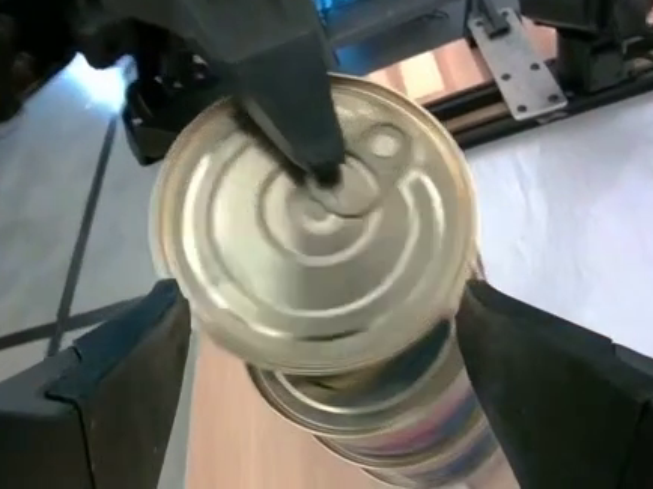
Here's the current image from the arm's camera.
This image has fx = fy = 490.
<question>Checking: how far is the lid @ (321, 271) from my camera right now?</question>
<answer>12.0 cm.</answer>
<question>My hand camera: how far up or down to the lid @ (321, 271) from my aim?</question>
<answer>0.3 cm up.</answer>
